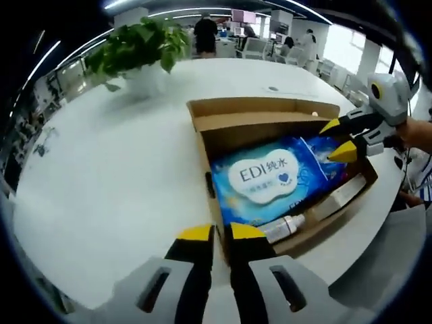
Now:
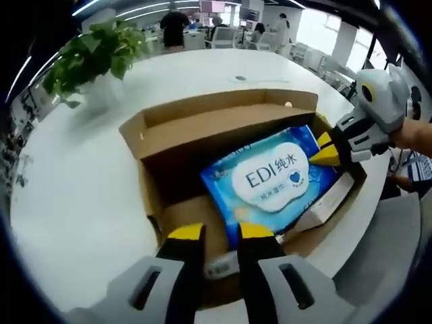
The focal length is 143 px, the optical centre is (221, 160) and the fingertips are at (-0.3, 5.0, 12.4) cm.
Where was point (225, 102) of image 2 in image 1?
[261, 106]
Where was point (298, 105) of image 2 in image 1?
[323, 115]
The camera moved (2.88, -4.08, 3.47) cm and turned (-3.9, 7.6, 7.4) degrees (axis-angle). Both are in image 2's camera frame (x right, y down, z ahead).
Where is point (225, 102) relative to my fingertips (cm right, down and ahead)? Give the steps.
In image 1: (261, 106)
Lens distortion: small
With the camera's turn undone = (261, 106) rotated by (3.9, -7.6, -7.4) degrees = (234, 93)
Parallax in x = 234 - 225 = 9 px, too small to triangulate
Estimated depth ≈ 29.7 cm
Right of the camera ≈ 0.8 cm
Down from the camera ≈ -12.9 cm
From the fingertips = (right, down, depth) - fingertips = (0.8, -12.9, 29.7) - (-0.3, 5.0, 12.4) = (1.1, -17.9, 17.3) cm
Is that point where the fingertips would close? no
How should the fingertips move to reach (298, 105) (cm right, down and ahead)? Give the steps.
In image 1: (323, 115)
Lens distortion: too large to triangulate
Estimated depth ≈ 25.1 cm
Right of the camera ≈ 16.2 cm
Down from the camera ≈ -11.5 cm
From the fingertips = (right, down, depth) - fingertips = (16.2, -11.5, 25.1) - (-0.3, 5.0, 12.4) = (16.5, -16.5, 12.7) cm
Is that point where the fingertips would close? no
